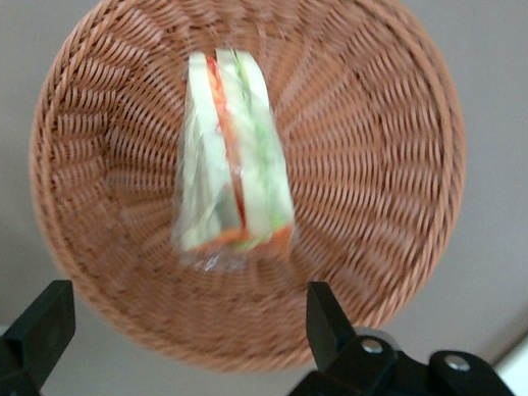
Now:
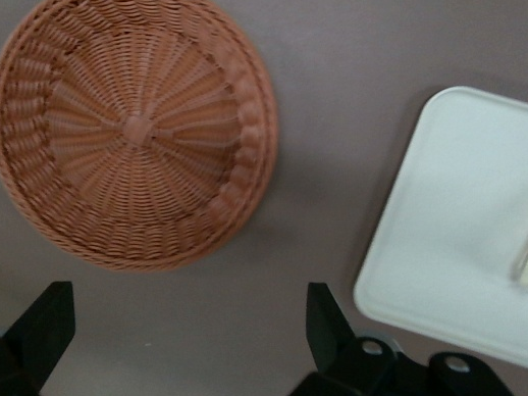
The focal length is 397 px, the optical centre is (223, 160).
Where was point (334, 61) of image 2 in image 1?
[515, 186]
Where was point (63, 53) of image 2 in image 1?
[188, 26]
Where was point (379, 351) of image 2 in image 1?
on the gripper
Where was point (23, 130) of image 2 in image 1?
[88, 103]
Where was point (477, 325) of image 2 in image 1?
out of view
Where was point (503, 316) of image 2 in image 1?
out of view
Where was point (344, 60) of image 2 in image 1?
[526, 189]
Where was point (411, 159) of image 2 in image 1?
out of view
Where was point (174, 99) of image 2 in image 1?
[307, 149]
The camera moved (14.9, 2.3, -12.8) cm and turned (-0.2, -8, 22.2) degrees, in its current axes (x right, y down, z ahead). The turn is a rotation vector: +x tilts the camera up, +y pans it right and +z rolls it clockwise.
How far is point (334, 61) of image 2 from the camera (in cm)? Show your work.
Match in image 1: (515, 186)
Lens distortion: small
Without the rotation = (515, 186) rotated by (0.2, 8, -22.2) degrees = (596, 50)
Shift in x = 596 - 334 = 262 px
Pixels from centre = 596 - 223 = 373 px
Depth = (focal length · move right - pixels from centre · move ahead) / shift = (397 · 14.9 - 373 · (-12.8)) / 262 = (5915.3 - (-4774.4)) / 262 = 10689.7 / 262 = 40.8 cm
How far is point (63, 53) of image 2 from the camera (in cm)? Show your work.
Match in image 1: (188, 26)
Lens distortion: small
Without the rotation = (188, 26) rotated by (0.2, 8, -22.2) degrees = (194, 38)
Shift in x = 194 - 63 = 131 px
Pixels from centre = 194 - 223 = -29 px
Depth = (focal length · move right - pixels from centre · move ahead) / shift = (397 · 14.9 - (-29) · (-12.8)) / 131 = (5915.3 - 371.2) / 131 = 5544.1 / 131 = 42.3 cm
